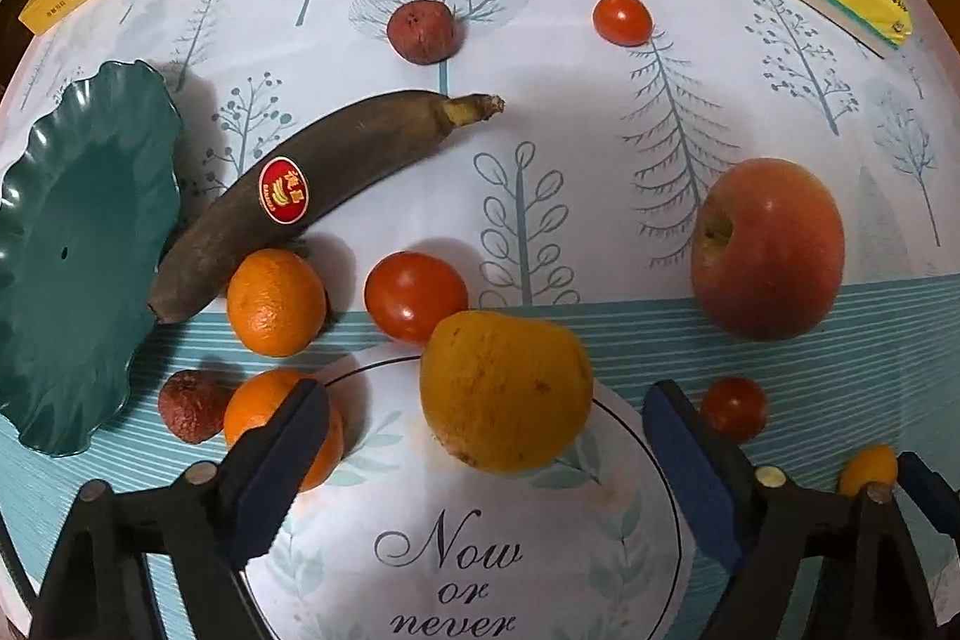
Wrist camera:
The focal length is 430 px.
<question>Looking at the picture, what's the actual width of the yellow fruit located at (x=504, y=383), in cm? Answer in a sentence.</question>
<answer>The estimated width of the yellow fruit located at (x=504, y=383) is 5.1 centimetres.</answer>
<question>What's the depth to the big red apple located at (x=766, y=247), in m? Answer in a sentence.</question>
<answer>From where the picture was taken, the big red apple located at (x=766, y=247) is about 0.111 metres away.</answer>
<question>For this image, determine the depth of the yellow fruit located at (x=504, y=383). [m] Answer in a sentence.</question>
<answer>The yellow fruit located at (x=504, y=383) has a depth from the camera of 0.112 metres.</answer>
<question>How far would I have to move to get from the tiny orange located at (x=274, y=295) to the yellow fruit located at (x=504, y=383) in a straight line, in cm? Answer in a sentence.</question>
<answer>Measured point to point, the tiny orange located at (x=274, y=295) and the yellow fruit located at (x=504, y=383) are 8.3 centimetres apart.</answer>
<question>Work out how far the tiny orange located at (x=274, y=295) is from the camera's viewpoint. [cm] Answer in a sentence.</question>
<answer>Seen from the camera, the tiny orange located at (x=274, y=295) lies at a depth of 13.5 centimetres.</answer>
